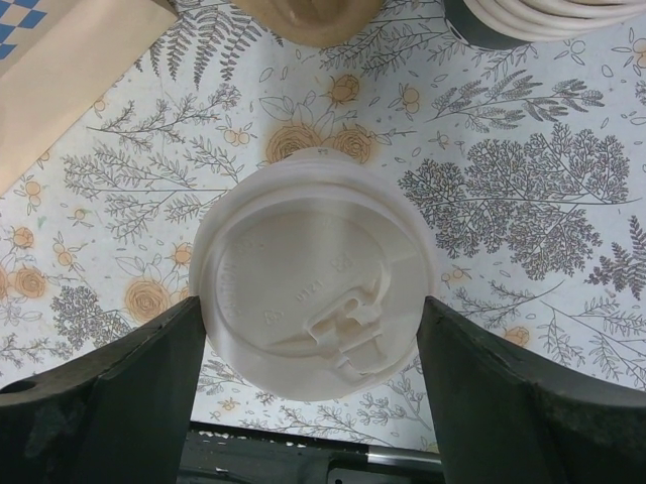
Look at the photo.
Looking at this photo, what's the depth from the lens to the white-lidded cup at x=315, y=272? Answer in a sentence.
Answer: The camera sees the white-lidded cup at x=315, y=272 at a depth of 13.9 centimeters.
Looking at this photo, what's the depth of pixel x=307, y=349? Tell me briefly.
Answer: The camera sees pixel x=307, y=349 at a depth of 14.8 centimeters.
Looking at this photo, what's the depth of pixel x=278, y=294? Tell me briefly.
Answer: The camera sees pixel x=278, y=294 at a depth of 14.1 centimeters.
